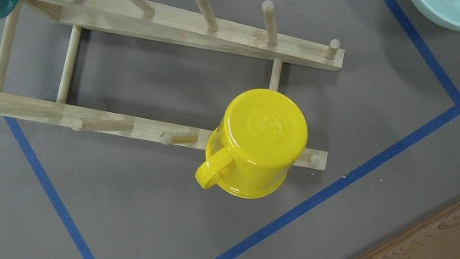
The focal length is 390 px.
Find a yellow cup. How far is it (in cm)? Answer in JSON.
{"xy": [257, 142], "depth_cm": 28.8}
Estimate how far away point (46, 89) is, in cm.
41.4
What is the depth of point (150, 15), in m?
0.346
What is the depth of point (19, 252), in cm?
40.8
